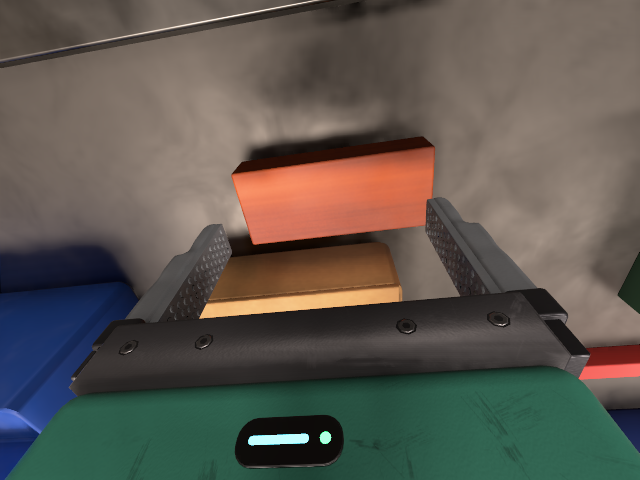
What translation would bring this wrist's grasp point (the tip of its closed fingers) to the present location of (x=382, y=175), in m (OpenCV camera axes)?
(0.041, -0.037, 0.039)

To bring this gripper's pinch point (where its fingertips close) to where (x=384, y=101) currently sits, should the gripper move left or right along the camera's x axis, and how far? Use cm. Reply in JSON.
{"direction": "right", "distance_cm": 4.3}

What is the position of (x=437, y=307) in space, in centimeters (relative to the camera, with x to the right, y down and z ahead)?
(2.9, 1.7, 7.3)

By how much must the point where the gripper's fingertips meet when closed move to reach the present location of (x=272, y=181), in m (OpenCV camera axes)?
(-0.035, -0.034, 0.043)

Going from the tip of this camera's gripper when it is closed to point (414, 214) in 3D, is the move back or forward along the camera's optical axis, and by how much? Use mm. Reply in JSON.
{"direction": "forward", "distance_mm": 54}

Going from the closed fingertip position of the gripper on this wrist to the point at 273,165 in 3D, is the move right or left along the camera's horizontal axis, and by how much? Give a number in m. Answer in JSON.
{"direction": "left", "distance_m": 0.035}

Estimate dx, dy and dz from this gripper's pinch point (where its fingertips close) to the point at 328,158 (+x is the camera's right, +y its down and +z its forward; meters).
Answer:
(0.004, -0.049, 0.038)

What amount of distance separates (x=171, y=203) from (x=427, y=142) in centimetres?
21.0

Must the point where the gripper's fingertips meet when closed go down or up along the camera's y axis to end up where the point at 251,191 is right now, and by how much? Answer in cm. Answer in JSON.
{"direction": "up", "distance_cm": 2.8}

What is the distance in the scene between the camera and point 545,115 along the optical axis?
0.21 m

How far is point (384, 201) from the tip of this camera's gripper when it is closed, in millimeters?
69

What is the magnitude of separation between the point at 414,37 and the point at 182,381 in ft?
0.72

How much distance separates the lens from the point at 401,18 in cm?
18.1

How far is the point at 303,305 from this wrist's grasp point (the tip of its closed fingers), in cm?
8.2

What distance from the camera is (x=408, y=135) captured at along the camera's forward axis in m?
0.22

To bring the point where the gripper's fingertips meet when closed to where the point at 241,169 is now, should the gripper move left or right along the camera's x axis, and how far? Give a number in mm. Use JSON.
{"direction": "left", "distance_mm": 58}

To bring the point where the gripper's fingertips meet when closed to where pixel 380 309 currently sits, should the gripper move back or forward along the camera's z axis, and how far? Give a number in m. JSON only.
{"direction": "back", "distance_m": 0.089}

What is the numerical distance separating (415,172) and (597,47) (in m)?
0.13

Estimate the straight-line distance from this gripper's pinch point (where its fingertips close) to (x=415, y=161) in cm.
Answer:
8.4

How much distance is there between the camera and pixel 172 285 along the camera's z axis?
12.0 cm
